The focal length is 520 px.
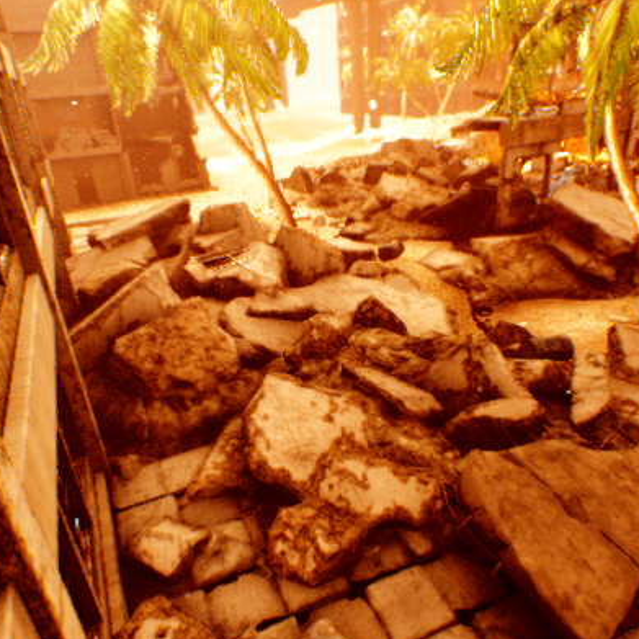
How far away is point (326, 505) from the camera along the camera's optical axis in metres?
6.64

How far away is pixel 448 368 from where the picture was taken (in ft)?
28.3

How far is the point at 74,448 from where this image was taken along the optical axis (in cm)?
703

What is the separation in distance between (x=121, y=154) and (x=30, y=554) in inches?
1317

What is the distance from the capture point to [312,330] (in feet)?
30.3

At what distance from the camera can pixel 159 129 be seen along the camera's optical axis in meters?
41.8

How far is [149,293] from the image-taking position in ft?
29.0

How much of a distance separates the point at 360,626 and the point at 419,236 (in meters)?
15.6

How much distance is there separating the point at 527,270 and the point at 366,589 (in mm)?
11583

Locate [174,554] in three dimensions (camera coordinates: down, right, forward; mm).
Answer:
(2864, -1765, 6105)

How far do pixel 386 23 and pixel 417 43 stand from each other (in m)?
15.1

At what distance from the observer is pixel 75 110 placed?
100 feet

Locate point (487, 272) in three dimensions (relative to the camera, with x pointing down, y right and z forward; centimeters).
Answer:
(-131, 486, 1534)

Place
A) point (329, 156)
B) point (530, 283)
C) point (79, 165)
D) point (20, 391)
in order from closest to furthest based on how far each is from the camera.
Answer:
point (20, 391) < point (530, 283) < point (79, 165) < point (329, 156)

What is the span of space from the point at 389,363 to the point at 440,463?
8.13 feet

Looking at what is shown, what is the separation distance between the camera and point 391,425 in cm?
786

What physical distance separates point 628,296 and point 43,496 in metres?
14.8

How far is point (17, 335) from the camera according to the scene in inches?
180

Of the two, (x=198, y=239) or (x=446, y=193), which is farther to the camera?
(x=446, y=193)

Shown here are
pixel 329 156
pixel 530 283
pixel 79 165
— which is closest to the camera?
pixel 530 283

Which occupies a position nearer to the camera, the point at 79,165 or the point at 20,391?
the point at 20,391

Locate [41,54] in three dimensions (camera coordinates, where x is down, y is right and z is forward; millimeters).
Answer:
(-8698, -9234, 18068)
